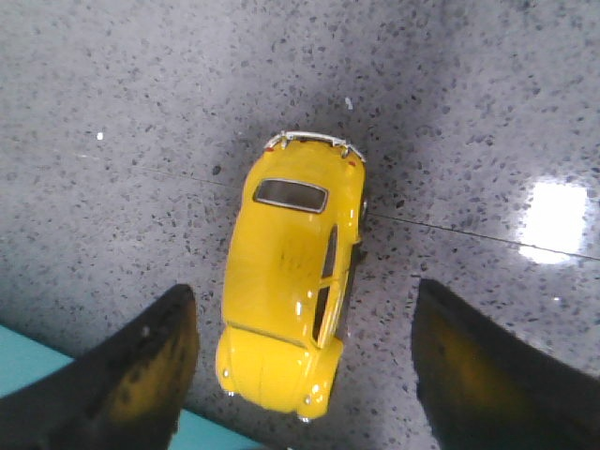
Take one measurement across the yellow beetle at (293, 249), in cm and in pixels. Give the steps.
Actual size ~ 10.1 cm
Edges: (268, 407), (313, 133)
Apparent size = sqrt((313 - 268)**2 + (407 - 133)**2) = 278 px
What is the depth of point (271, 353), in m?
0.160
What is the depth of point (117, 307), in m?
0.218
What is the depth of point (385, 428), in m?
0.184
